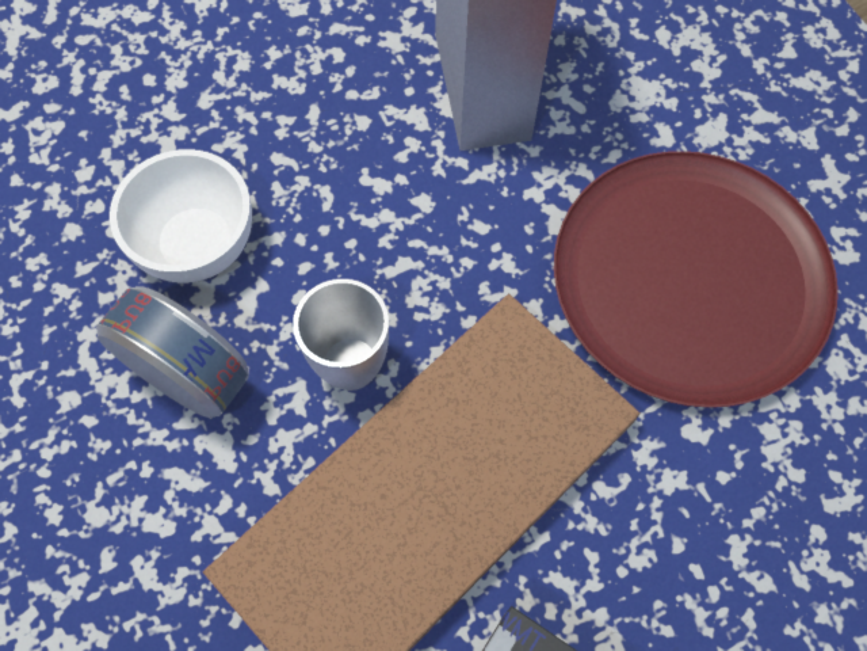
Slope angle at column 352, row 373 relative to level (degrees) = 87
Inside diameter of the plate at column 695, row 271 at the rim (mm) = 176
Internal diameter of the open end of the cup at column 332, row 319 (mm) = 48
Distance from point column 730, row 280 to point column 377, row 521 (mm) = 273
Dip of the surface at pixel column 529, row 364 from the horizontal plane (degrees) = 0
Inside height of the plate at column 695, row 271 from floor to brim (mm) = 10
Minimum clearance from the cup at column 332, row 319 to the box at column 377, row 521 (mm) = 17
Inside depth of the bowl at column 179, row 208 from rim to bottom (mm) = 40
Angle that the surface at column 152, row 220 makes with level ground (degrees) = 52
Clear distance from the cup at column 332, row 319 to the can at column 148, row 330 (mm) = 33
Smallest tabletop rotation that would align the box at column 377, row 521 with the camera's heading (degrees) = 45
